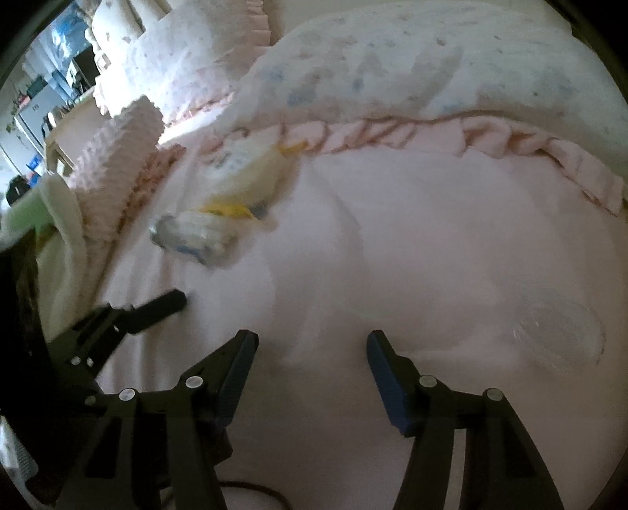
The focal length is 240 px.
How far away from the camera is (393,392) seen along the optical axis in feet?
0.237

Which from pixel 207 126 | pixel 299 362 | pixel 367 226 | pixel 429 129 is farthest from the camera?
pixel 207 126

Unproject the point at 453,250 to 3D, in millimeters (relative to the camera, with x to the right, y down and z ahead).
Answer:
(81, -10, 117)

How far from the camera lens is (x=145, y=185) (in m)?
0.280

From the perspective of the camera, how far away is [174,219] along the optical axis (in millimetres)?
167

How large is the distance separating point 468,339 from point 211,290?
0.508 feet

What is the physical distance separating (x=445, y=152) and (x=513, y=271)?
0.113 m

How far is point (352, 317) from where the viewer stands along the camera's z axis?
0.117 metres

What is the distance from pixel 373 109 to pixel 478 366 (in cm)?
21.8

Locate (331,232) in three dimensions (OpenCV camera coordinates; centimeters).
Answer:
(1.2, -2.2, 14.6)

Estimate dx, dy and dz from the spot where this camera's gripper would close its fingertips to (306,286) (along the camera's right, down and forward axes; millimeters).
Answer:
(-4, -26, 3)

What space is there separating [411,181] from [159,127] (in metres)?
0.379

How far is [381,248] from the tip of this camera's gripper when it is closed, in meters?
0.062

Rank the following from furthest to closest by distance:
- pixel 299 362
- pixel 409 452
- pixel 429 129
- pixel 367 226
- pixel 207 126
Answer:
1. pixel 207 126
2. pixel 429 129
3. pixel 367 226
4. pixel 299 362
5. pixel 409 452

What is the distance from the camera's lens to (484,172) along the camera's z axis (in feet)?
0.442

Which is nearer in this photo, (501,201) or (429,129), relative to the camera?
(501,201)

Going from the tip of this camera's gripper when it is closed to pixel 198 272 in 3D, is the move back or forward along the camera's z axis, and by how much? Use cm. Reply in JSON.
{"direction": "forward", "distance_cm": 2.9}

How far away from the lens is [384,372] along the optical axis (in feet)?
0.273

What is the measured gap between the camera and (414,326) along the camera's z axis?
10.6cm

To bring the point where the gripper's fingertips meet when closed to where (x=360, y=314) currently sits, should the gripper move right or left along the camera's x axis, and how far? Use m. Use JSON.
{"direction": "right", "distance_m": 0.024}

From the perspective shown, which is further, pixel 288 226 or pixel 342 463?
pixel 288 226

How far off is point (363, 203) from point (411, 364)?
0.350ft

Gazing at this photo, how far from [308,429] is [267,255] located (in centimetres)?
10.5

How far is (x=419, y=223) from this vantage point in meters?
0.132

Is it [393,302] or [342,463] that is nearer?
[342,463]

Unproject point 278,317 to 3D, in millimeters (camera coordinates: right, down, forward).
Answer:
(-18, 27, 128)

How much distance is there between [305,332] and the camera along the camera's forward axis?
120 mm
